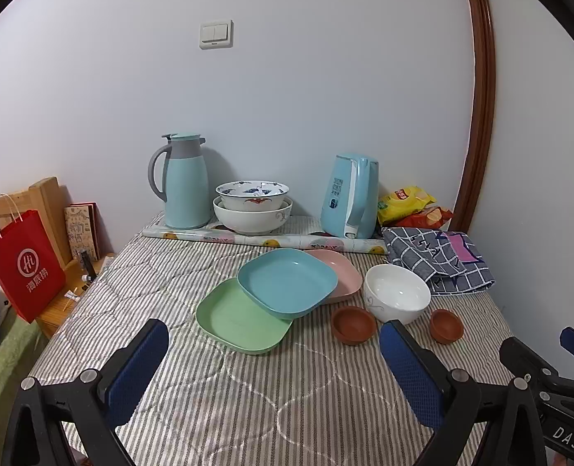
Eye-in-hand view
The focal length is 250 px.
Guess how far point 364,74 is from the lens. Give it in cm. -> 56.9
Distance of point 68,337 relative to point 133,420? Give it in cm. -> 20.5
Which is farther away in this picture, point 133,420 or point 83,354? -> point 83,354
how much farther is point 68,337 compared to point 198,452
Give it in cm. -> 9.0
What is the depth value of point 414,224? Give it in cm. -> 61.0
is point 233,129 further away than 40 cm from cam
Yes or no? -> Yes
